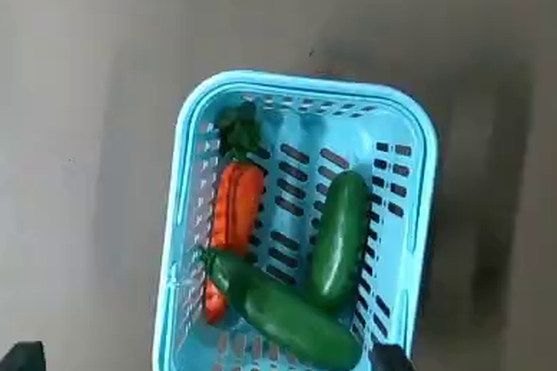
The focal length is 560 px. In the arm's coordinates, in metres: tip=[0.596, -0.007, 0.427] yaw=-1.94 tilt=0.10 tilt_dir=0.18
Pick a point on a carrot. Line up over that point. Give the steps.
Carrot: at (242, 179)
Spot straight below the gripper: (256, 198)
Gap right in the picture ≈ -0.014 m
Gap up in the picture ≈ 0.018 m
Picture right, in the arm's axes = (cos(yaw), sin(yaw)) = (cos(-1.94), sin(-1.94)) = (-0.361, -0.933)
Picture up, in the arm's axes = (-sin(yaw), cos(yaw)) = (0.933, -0.361)
Move = gap right * picture right + gap up * picture up = -0.014 * (-0.361, -0.933) + 0.018 * (0.933, -0.361) = (0.022, 0.007) m
New position = tip + move = (0.596, -0.007) + (0.022, 0.007) = (0.618, 0.000) m
Length of the move = sqrt(0.022^2 + 0.007^2) = 0.023 m
Lined up before the move (within 0.02 m)? 0.023 >= 0.02, so no
